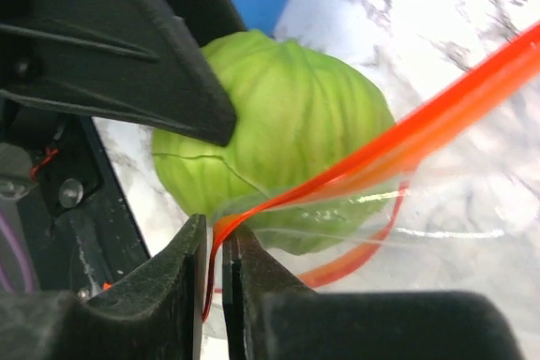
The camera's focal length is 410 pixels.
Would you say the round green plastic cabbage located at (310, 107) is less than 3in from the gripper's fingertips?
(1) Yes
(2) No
(1)
